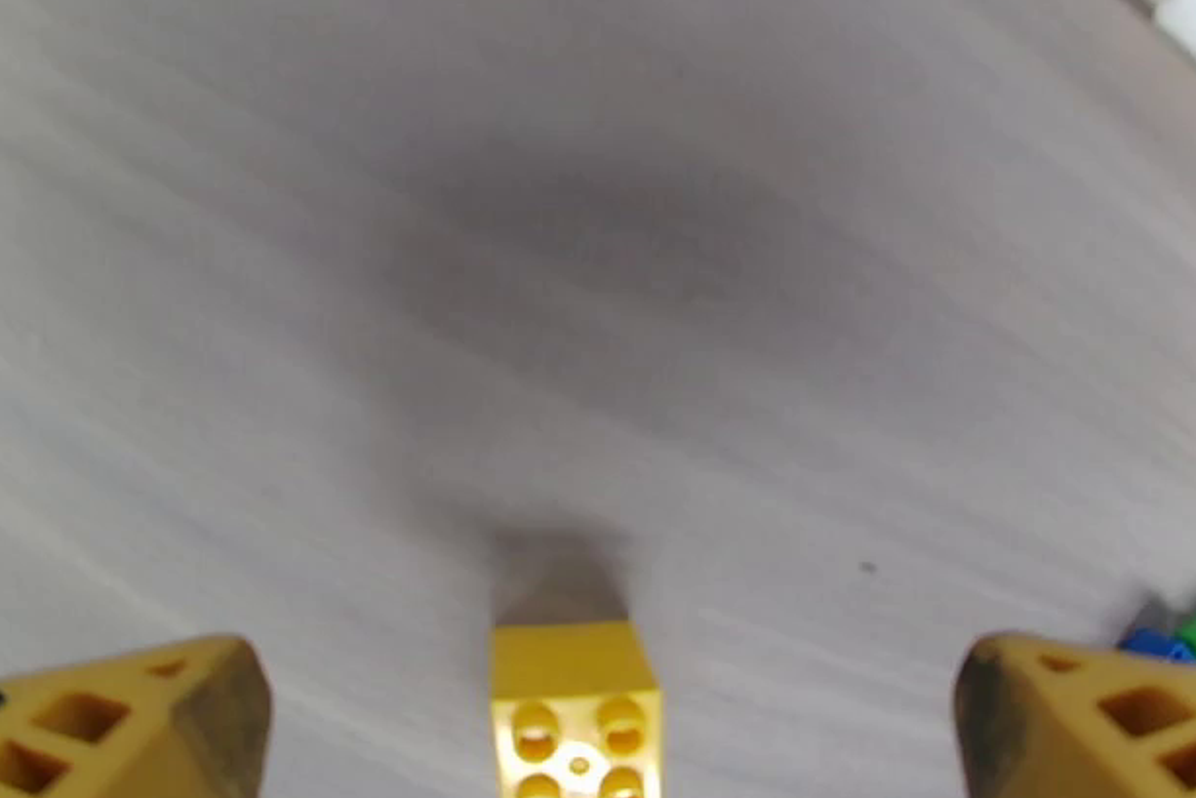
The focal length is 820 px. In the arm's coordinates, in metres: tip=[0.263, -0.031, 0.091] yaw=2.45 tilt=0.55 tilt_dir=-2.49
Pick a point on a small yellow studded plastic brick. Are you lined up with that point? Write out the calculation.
Small yellow studded plastic brick: at (576, 752)
Where the gripper would land: (552, 543)
Error right in the picture ~ 0.001 m
Error up in the picture ~ -0.033 m
Picture right, in the arm's axes = (cos(yaw), sin(yaw)) = (cos(2.45), sin(2.45)) = (-0.770, 0.638)
Picture up, in the arm's axes = (-sin(yaw), cos(yaw)) = (-0.638, -0.770)
Move = error right * picture right + error up * picture up = 0.001 * (-0.770, 0.638) + (-0.033) * (-0.638, -0.770) = (0.020, 0.026) m
Target = tip + move = (0.263, -0.031) + (0.020, 0.026) = (0.283, -0.005) m
Length of the move = sqrt(0.020**2 + 0.026**2) = 0.033 m
Lined up (within 0.02 m)? 0.033 >= 0.02, so no
